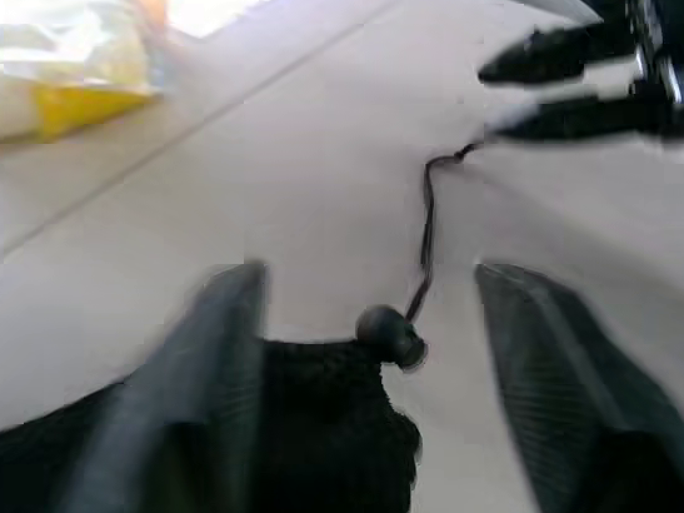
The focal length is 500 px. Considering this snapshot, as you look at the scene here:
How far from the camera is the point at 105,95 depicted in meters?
0.246

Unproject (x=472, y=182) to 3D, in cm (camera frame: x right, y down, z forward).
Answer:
(6.7, -3.9, 25.7)

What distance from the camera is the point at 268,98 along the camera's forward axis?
0.289 meters

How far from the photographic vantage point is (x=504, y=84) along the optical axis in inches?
10.49

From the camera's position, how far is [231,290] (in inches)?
3.21

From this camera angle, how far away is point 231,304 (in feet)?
0.254

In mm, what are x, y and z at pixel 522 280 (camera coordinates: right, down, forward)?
(32, 4, 88)

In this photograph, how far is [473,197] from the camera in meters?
0.249

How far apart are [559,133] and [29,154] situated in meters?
0.243

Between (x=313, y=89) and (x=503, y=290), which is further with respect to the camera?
(x=313, y=89)

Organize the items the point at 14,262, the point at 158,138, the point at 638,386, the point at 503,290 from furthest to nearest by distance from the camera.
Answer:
the point at 158,138 > the point at 14,262 > the point at 503,290 > the point at 638,386

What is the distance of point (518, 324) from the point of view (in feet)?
0.275

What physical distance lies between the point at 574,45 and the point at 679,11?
0.174 ft

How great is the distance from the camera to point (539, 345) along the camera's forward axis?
2.96 inches

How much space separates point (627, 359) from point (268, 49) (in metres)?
0.319

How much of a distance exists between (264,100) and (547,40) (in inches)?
6.09

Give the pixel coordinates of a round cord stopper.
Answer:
(389, 334)

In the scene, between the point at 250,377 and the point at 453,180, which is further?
the point at 453,180
